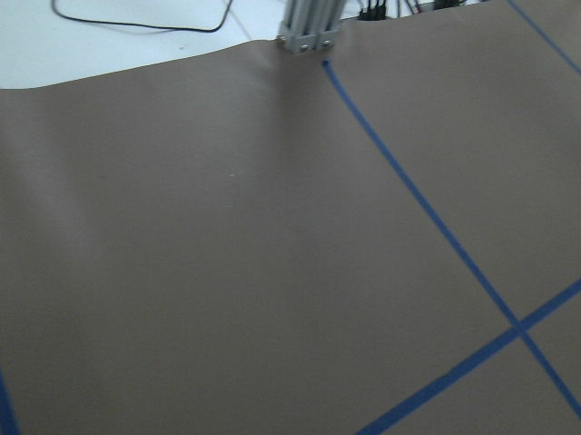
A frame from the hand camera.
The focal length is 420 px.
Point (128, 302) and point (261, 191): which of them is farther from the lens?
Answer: I'd go with point (261, 191).
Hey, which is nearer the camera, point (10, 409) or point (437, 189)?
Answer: Point (10, 409) is the nearer one.
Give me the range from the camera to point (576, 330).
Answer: Estimated at 40.6 cm.
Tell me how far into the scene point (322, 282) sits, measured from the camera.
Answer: Depth: 37.3 cm.
